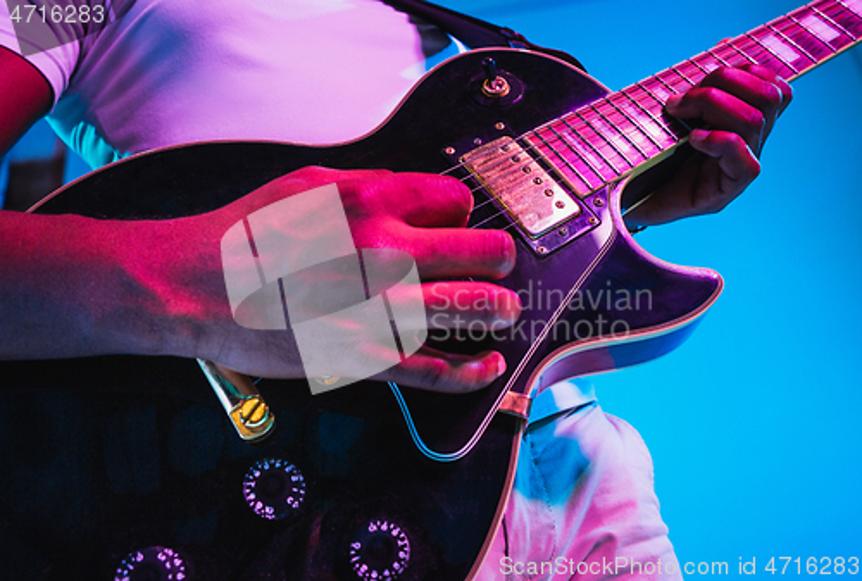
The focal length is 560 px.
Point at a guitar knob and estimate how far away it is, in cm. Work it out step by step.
Position in the image: (154, 566)
Opposite edges: (118, 568), (188, 566)
Size in pixels = sqrt((188 - 118)^2 + (568 - 566)^2) = 70 px
True size ≈ 2.6 cm
Depth = focal length * true size / size in pixels = 560 * 2.6 / 70 = 20.8 cm
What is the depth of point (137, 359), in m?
0.232
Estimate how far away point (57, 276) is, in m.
0.214
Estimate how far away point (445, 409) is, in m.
0.237
